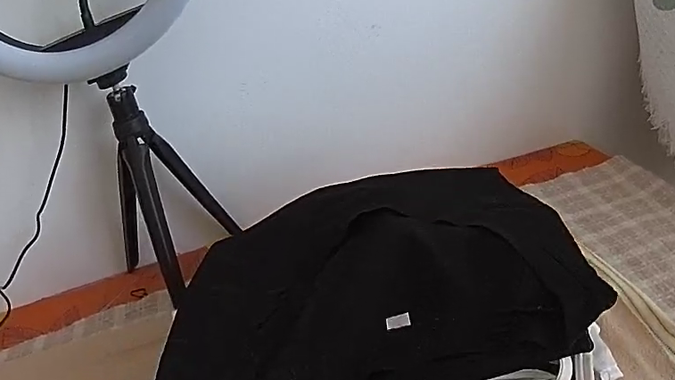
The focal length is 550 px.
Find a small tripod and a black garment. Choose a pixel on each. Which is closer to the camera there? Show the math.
Small tripod: pixel (136, 138), depth ≈ 43.1 cm
Black garment: pixel (369, 295), depth ≈ 31.4 cm
Depths: 31.4 < 43.1
Closer: black garment
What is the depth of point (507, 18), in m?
0.529
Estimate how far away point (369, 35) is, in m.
0.504
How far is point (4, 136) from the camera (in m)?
0.433
